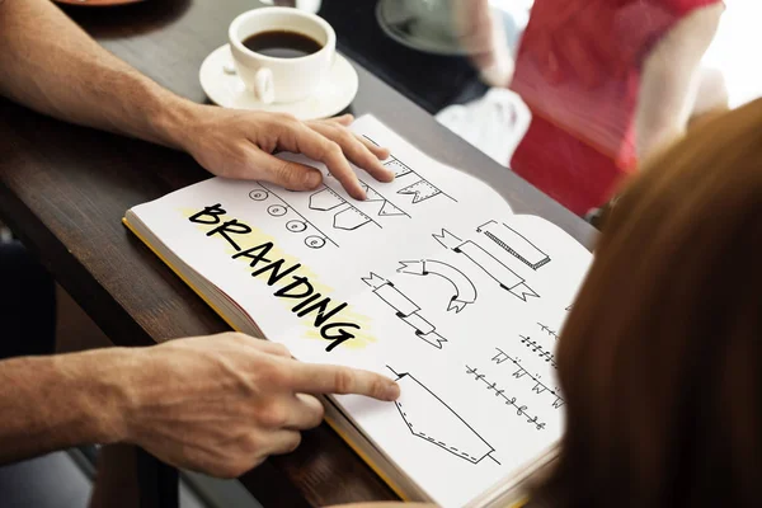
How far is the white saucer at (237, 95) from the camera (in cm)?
94.6
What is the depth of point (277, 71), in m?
0.925
